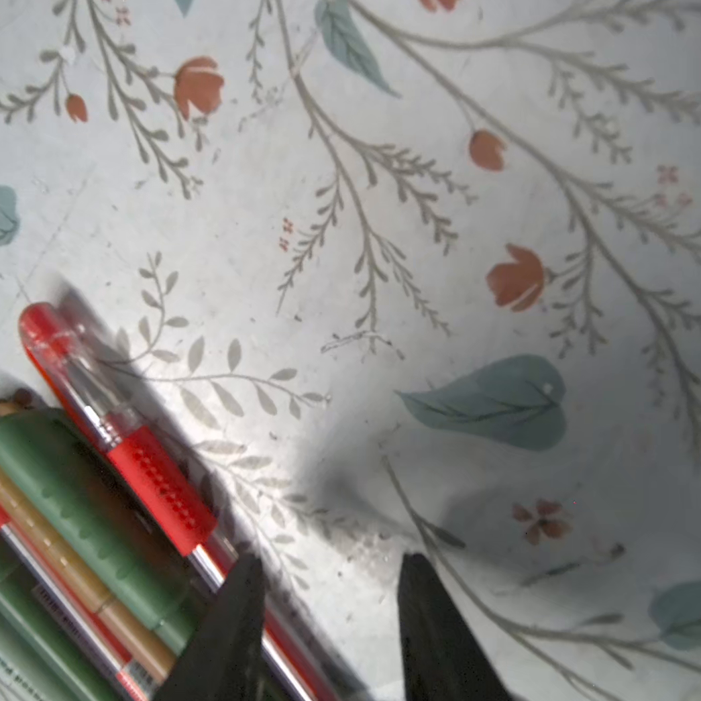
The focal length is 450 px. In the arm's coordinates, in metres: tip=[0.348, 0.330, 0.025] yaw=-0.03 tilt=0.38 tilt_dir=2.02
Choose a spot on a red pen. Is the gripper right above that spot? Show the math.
Red pen: at (113, 422)
Where the gripper would land: (349, 544)
Gap right in the picture ≈ -0.056 m
Gap up in the picture ≈ 0.026 m
Picture right, in the arm's axes = (cos(yaw), sin(yaw)) = (cos(-0.03), sin(-0.03)) = (1.000, -0.030)
Picture up, in the arm's axes = (-sin(yaw), cos(yaw)) = (0.030, 1.000)
Move = gap right × picture right + gap up × picture up = -0.056 × (1.000, -0.030) + 0.026 × (0.030, 1.000) = (-0.055, 0.028) m
Target = tip + move = (0.348, 0.330) + (-0.055, 0.028) = (0.293, 0.358) m
Distance to move = √((-0.055)² + 0.028²) = 0.062 m
Lined up (within 0.02 m)? 0.062 ≥ 0.02, so no
